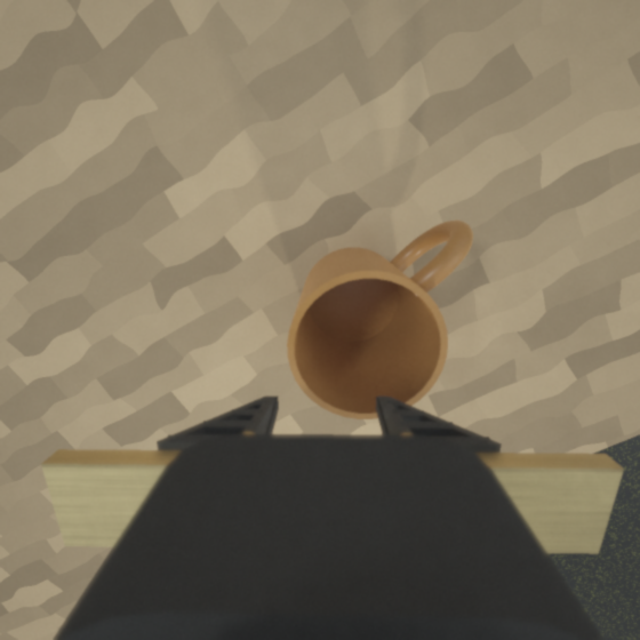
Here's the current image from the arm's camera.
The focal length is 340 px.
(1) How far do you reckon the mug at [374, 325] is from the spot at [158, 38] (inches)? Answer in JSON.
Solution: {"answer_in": 8.2}
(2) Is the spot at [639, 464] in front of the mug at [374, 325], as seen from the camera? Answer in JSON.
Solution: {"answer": false}
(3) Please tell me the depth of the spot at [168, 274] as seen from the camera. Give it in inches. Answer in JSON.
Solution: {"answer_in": 8.9}
